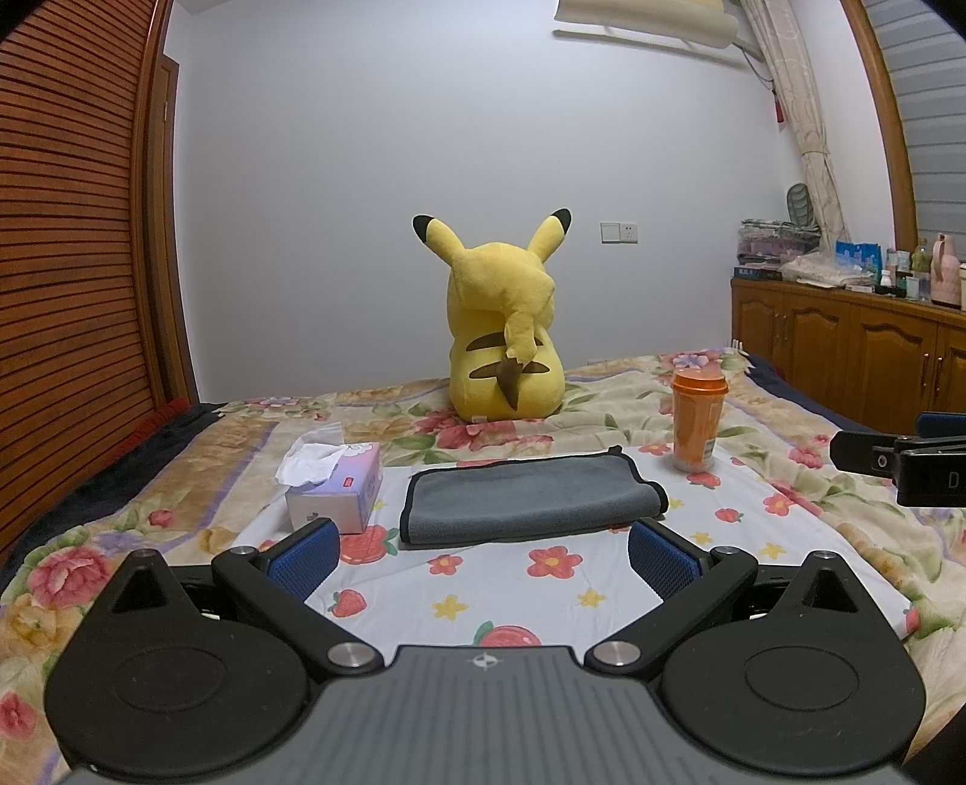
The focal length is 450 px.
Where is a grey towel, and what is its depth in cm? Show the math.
Location: (532, 502)
Endpoints: (400, 514), (658, 483)
Span in the image = √((658 - 400)² + (514 - 483)²) = 260 px
True span ≈ 29.8 cm
Distance = focal length · true span / span in the image = 450 · 29.8 / 260 = 51.6 cm
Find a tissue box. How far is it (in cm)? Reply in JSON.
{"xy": [335, 490], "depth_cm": 47.8}
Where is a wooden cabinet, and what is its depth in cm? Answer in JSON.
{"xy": [858, 356], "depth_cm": 113.2}
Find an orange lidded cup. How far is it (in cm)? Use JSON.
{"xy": [698, 419], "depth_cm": 55.6}
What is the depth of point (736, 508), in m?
0.480
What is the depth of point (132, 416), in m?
0.718
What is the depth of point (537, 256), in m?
0.935
